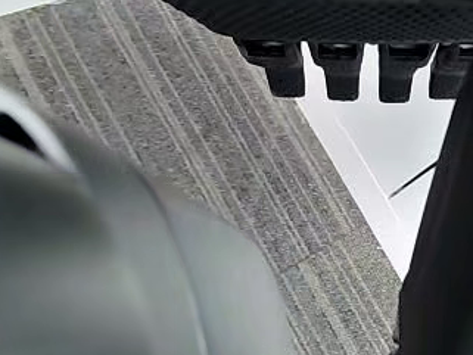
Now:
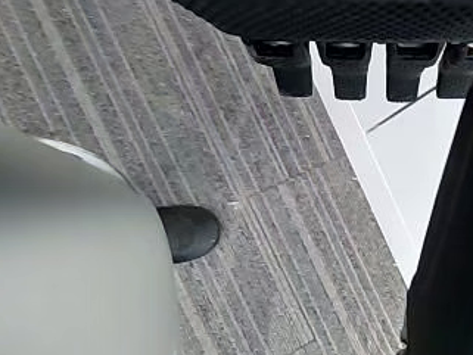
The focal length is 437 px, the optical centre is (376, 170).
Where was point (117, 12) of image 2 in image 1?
[121, 103]
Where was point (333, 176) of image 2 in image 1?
[356, 247]
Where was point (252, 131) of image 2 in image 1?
[267, 209]
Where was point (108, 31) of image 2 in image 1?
[113, 122]
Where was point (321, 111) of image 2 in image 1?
[337, 180]
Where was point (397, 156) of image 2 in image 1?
hidden
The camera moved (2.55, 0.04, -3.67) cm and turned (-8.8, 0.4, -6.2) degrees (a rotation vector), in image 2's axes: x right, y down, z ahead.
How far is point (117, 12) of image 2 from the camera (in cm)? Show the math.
Same point in image 1: (121, 103)
Lens distortion: small
Without the rotation = (121, 103) rotated by (8.8, -0.4, 6.2) degrees = (119, 3)
Parallax in y = 3 - 12 = -9 px, too small to triangulate
Depth: about 57.5 cm
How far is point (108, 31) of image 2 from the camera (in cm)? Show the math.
Same point in image 1: (113, 122)
Lens distortion: small
Without the rotation = (113, 122) rotated by (8.8, -0.4, 6.2) degrees = (110, 22)
Parallax in y = 22 - 31 = -9 px, too small to triangulate
Depth: about 56.9 cm
